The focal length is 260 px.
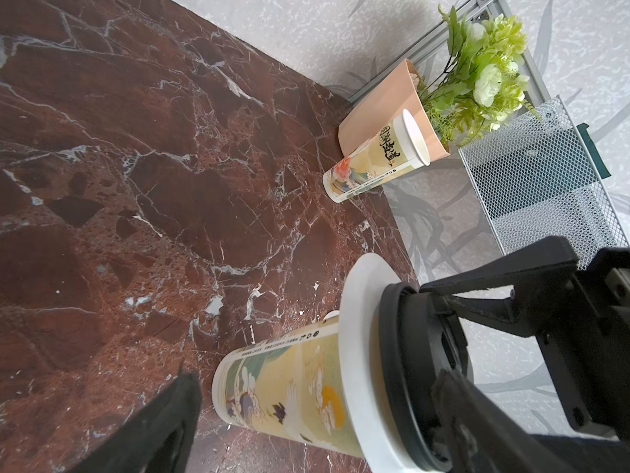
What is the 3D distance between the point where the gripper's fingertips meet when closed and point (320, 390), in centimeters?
5.8

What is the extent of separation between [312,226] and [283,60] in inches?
14.22

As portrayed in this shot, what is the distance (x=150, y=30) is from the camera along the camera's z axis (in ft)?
1.006

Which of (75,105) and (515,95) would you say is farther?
(515,95)

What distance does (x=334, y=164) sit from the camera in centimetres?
55.3

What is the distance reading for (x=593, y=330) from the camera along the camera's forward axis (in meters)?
0.135

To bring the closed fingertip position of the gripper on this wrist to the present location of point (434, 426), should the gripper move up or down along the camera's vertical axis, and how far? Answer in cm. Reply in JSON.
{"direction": "down", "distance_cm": 2.8}

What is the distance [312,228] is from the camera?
423 millimetres

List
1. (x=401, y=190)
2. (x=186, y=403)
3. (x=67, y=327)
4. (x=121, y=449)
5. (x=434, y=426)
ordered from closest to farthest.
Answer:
(x=121, y=449) → (x=186, y=403) → (x=434, y=426) → (x=67, y=327) → (x=401, y=190)

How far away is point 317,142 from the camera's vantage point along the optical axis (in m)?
0.526

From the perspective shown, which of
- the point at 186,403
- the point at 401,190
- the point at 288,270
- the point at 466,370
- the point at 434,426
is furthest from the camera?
the point at 401,190

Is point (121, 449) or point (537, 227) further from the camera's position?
point (537, 227)

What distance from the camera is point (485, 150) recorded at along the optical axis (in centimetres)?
55.0

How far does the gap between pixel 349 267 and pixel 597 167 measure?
0.533 metres

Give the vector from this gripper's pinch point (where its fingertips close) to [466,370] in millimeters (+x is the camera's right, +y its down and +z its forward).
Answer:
(85, 21, 54)

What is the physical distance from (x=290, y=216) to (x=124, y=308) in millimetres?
229

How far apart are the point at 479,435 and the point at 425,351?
1.98 inches

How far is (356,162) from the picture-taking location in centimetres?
44.2

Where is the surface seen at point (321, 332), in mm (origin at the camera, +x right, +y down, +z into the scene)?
(4, 57, 167)

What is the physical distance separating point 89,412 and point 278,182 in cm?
30.1

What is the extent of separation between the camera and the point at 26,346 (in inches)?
6.43

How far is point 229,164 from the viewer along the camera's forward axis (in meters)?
0.333

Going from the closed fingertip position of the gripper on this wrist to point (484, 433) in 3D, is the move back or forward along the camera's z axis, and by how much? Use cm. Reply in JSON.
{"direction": "back", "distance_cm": 2.7}

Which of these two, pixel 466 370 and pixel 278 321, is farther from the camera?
pixel 278 321

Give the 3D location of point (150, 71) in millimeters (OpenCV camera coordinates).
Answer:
(-180, -169, 291)

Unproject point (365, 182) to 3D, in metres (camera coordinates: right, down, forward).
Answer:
(0.087, -0.086, 0.449)

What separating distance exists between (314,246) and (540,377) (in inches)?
26.29
